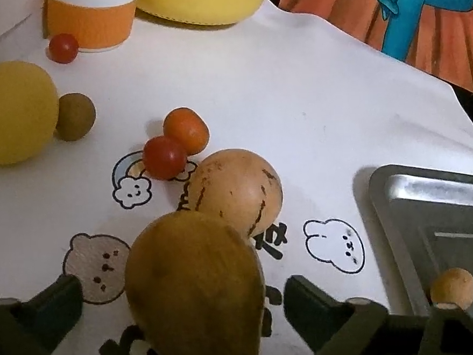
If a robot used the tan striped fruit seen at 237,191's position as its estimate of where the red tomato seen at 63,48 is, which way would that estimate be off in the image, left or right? right
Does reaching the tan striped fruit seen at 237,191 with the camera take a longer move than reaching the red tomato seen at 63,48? no
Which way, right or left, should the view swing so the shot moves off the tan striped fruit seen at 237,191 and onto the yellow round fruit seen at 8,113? left
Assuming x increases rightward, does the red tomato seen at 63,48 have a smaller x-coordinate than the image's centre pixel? yes
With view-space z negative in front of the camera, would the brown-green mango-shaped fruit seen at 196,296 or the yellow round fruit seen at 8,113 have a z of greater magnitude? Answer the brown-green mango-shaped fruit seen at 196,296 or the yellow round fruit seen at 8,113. the yellow round fruit
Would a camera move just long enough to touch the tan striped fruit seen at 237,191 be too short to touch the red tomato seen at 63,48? yes
